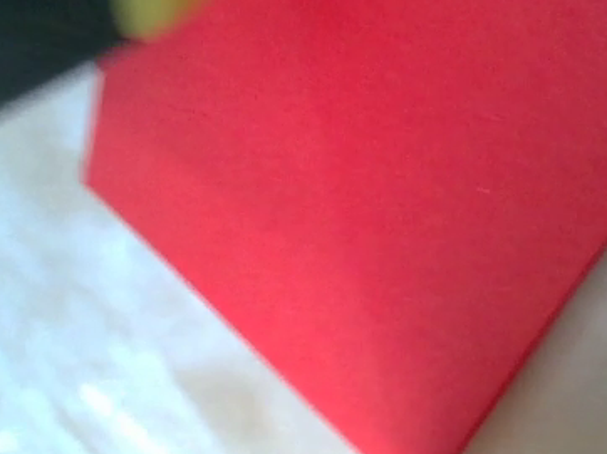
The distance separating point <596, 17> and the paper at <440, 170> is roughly 27 millimetres.
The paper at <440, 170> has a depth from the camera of 88 millimetres.
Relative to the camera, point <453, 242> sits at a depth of 88 millimetres.
